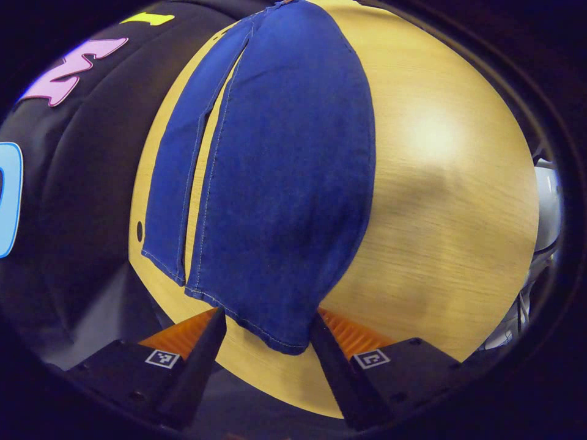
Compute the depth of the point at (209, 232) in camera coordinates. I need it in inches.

7.5

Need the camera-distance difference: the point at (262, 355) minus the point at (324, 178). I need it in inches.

1.0

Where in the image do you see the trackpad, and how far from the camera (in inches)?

no trackpad in view

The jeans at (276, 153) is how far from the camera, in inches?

6.0

